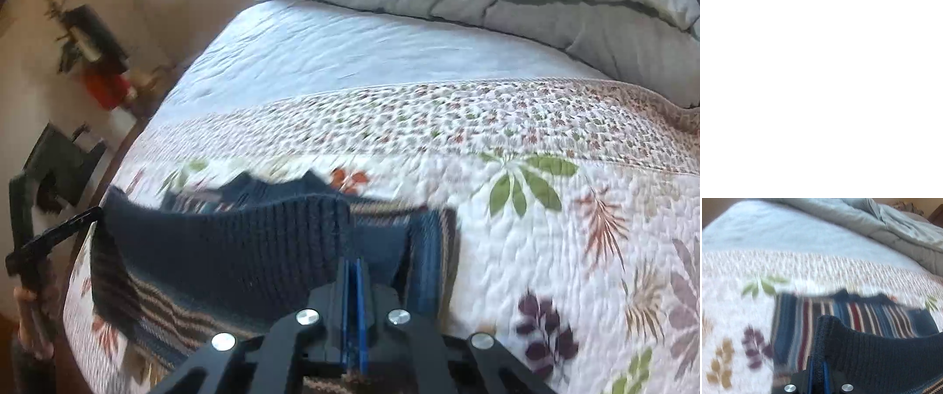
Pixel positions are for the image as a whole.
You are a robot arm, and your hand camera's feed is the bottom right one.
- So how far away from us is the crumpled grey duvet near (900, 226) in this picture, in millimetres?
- 703 mm
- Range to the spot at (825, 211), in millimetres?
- 807 mm
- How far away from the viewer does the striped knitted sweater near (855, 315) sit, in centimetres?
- 32.0 cm
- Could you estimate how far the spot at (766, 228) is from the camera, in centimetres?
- 62.6 cm
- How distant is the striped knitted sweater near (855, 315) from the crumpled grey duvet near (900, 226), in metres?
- 0.727 m
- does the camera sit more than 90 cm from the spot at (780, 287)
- No
